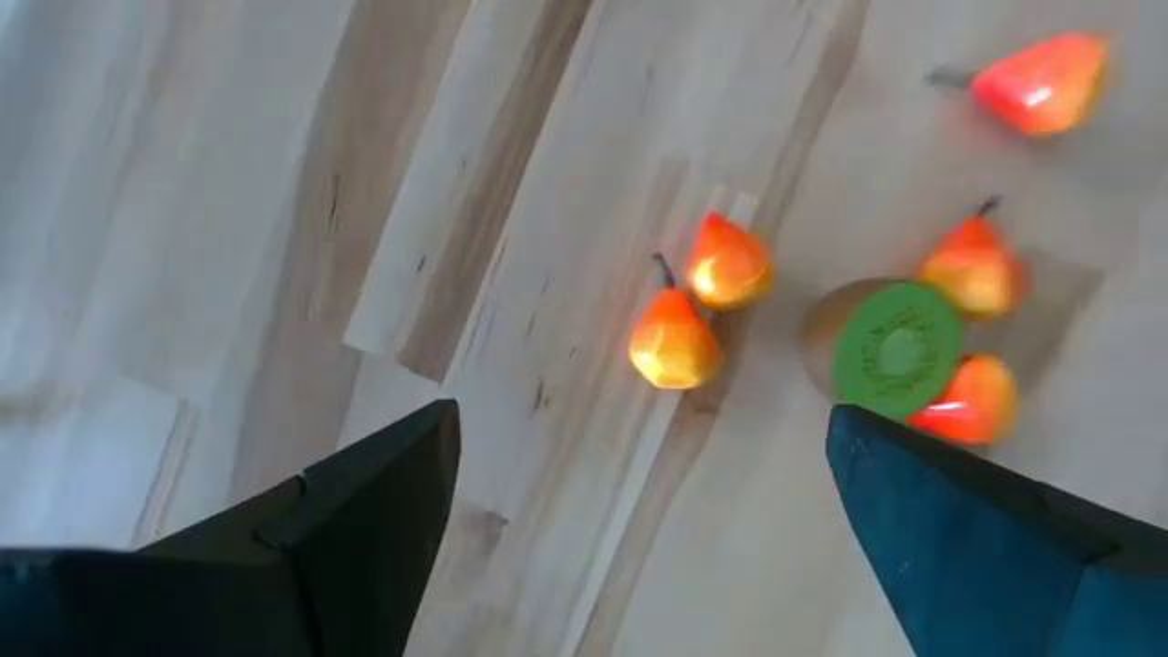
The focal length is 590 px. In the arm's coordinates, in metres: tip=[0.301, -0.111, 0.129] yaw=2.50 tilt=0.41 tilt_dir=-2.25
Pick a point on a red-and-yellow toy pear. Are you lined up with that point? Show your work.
Red-and-yellow toy pear: pixel (732, 267)
Spot straight below the gripper: (611, 401)
Offset right in the image: about 0.039 m
Offset up in the image: about 0.047 m
Image right, in the arm's axes = (cos(yaw), sin(yaw)) = (cos(2.50), sin(2.50)) = (-0.801, 0.598)
Image up, in the arm's axes = (-sin(yaw), cos(yaw)) = (-0.598, -0.801)
Move = offset right * image right + offset up * image up = 0.039 * (-0.801, 0.598) + 0.047 * (-0.598, -0.801) = (-0.059, -0.014) m
Target = tip + move = (0.301, -0.111) + (-0.059, -0.014) = (0.242, -0.125) m
Distance to move = sqrt((-0.059)^2 + (-0.014)^2) = 0.061 m
Lined up (within 0.02 m)? 0.061 >= 0.02, so no
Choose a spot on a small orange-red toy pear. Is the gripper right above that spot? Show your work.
Small orange-red toy pear: pixel (1041, 88)
Spot straight below the gripper: (611, 401)
Offset right in the image: about 0.140 m
Offset up in the image: about 0.103 m
Image right, in the arm's axes = (cos(yaw), sin(yaw)) = (cos(2.50), sin(2.50)) = (-0.801, 0.598)
Image up, in the arm's axes = (-sin(yaw), cos(yaw)) = (-0.598, -0.801)
Move = offset right * image right + offset up * image up = 0.140 * (-0.801, 0.598) + 0.103 * (-0.598, -0.801) = (-0.174, 0.001) m
Target = tip + move = (0.301, -0.111) + (-0.174, 0.001) = (0.127, -0.110) m
Distance to move = sqrt((-0.174)^2 + 0.001^2) = 0.174 m
Lined up (within 0.02 m)? 0.174 >= 0.02, so no
